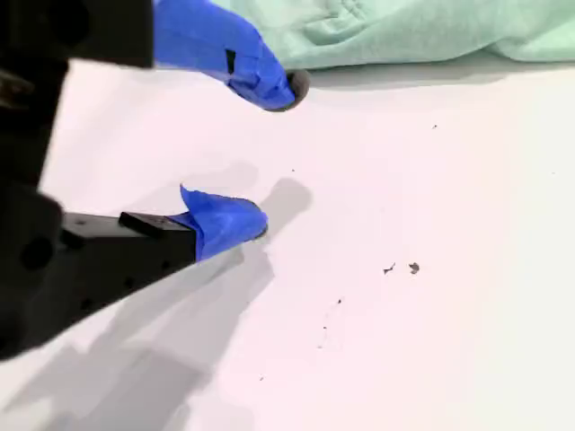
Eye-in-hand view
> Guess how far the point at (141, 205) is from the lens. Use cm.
The depth is 17.2 cm.
